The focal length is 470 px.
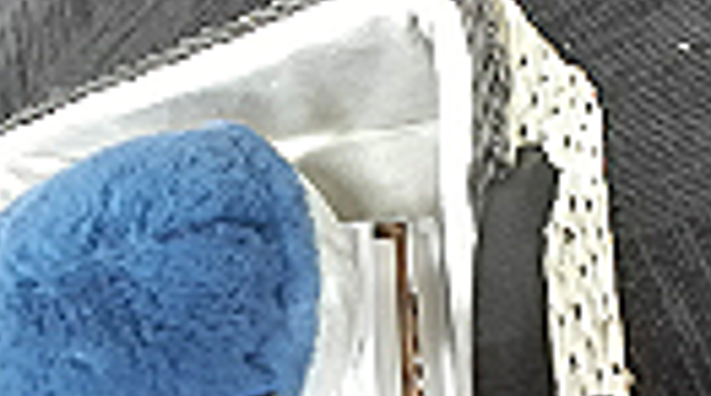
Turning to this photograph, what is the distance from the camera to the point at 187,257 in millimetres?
144

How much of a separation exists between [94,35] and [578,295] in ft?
2.095

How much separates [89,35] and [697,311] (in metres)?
0.694

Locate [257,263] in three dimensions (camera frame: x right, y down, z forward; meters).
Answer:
(-0.031, 0.021, 0.151)

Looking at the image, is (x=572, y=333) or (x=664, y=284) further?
(x=664, y=284)

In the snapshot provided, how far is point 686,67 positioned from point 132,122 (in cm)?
30.6

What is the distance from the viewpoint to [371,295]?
253mm

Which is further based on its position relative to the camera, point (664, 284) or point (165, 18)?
point (165, 18)

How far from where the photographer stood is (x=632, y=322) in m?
0.262

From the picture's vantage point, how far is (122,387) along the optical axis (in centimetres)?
14.3

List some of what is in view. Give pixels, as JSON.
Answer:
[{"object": "basket", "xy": [572, 203]}]

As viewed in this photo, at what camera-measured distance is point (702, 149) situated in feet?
0.808

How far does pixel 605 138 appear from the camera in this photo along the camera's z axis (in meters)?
0.273

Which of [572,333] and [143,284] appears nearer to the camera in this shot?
[143,284]

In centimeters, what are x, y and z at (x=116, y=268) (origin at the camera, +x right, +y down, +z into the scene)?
(-7.1, 2.1, 14.2)

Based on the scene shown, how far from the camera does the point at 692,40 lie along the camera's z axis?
0.820ft

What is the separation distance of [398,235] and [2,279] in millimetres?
186

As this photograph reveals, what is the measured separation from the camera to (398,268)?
271 mm
